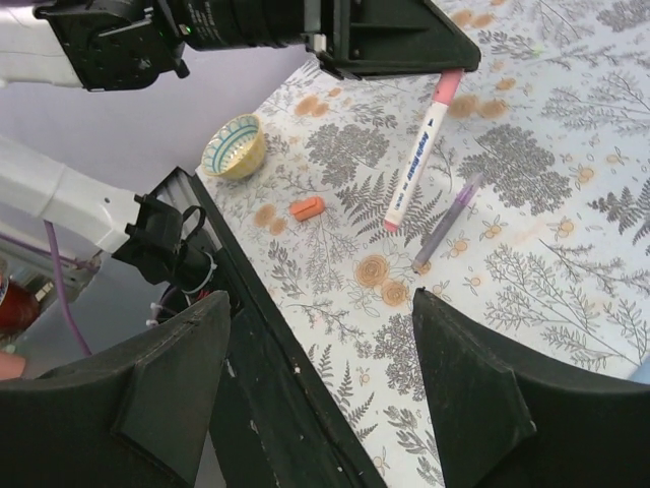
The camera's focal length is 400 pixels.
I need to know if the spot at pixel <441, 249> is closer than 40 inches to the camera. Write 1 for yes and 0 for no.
1

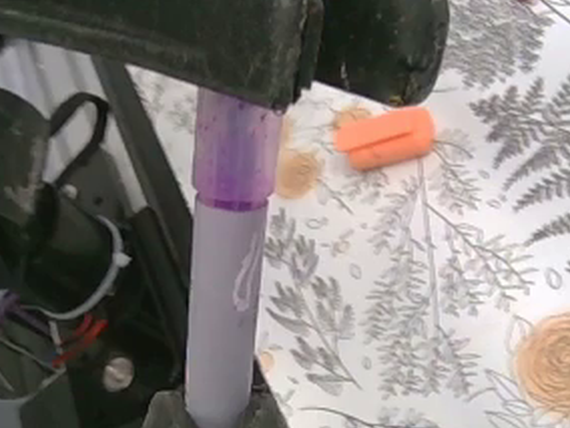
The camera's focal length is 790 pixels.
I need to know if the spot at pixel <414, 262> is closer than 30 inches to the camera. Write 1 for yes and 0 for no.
1

